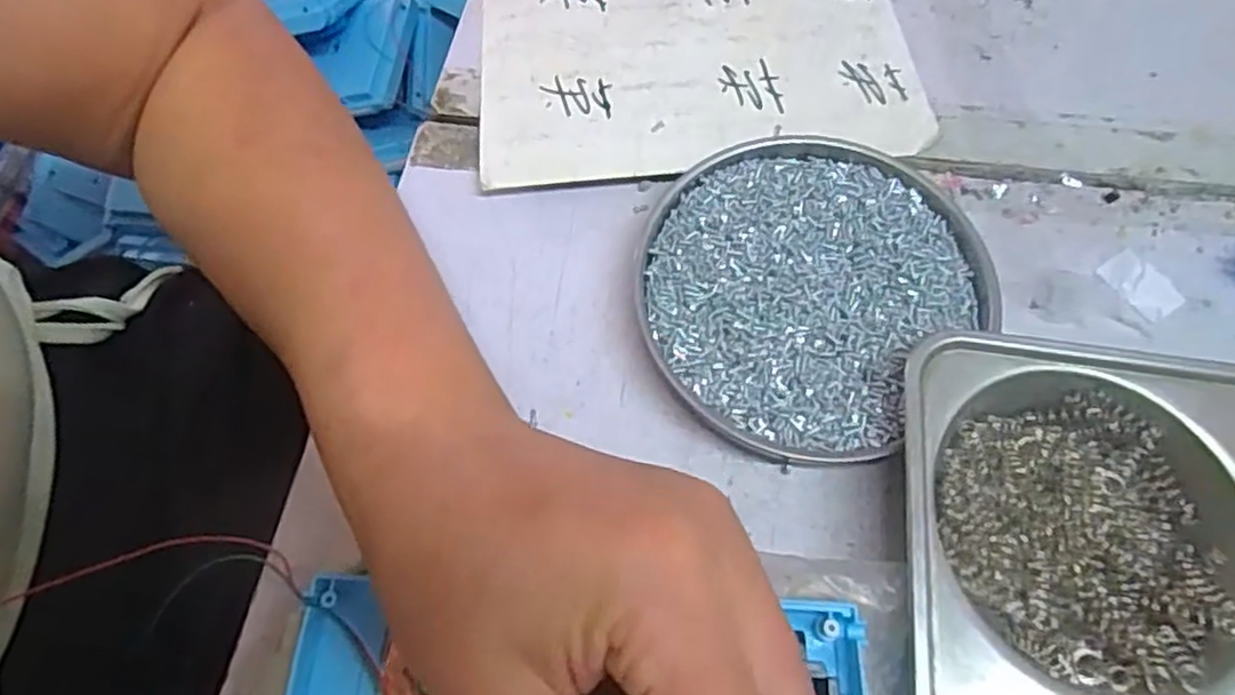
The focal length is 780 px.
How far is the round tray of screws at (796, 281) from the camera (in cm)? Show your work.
Edge pixels: (637, 301), (1000, 301)
Actual size ≈ 14.7 cm
Size in pixels = 1000 − 637 = 363 px
Distance = focal length × actual size ÷ size in pixels = 780 × 14.7 ÷ 363 = 31.6 cm
